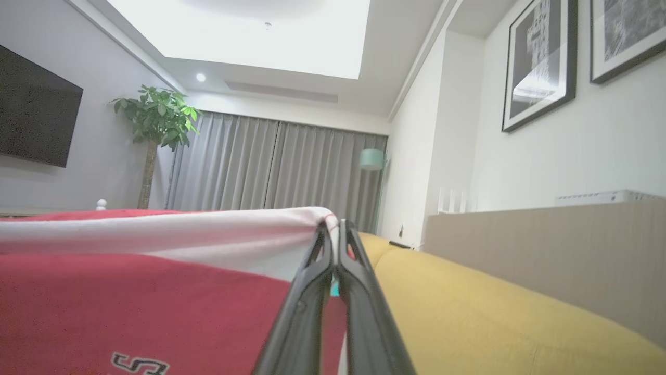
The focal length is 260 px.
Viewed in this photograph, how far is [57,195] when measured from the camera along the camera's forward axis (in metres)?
2.16

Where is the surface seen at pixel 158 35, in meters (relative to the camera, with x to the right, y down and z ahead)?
(-1.786, -1.770, 2.525)

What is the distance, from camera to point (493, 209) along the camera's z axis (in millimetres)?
1354

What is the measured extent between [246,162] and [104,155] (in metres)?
1.57

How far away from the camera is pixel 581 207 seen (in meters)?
0.59

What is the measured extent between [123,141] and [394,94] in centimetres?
310.5

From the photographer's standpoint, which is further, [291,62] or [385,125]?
[385,125]

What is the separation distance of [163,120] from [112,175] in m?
0.80

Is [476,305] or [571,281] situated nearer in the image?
[476,305]

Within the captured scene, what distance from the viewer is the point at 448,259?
1.25 metres

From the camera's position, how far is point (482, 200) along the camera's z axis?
1.47 m

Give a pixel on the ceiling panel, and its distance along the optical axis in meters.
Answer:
(250, 36), 2.389 meters

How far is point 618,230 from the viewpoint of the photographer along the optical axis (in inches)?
19.35

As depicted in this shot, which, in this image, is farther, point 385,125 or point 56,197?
point 385,125

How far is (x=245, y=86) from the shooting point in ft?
11.26

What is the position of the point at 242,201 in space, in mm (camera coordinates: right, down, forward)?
(-1280, -96, 3608)

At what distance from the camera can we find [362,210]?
359.4cm

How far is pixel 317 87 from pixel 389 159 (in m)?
1.26
